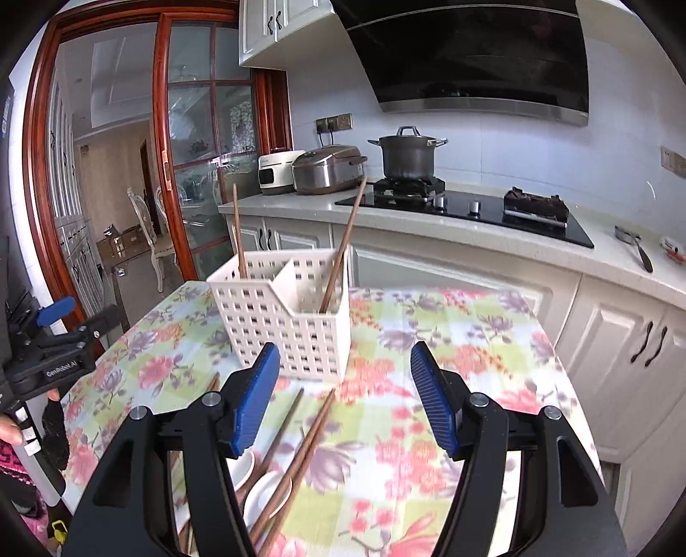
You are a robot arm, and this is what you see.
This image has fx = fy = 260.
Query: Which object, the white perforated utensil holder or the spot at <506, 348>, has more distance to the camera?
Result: the spot at <506, 348>
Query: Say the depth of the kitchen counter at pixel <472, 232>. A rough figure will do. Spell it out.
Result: fifty-five centimetres
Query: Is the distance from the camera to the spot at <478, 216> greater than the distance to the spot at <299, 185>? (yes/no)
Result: no
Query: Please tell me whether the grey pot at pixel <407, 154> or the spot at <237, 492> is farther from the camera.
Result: the grey pot at pixel <407, 154>
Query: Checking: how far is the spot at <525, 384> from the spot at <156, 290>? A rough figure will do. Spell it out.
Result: three hundred seven centimetres
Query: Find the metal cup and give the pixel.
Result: metal cup not visible
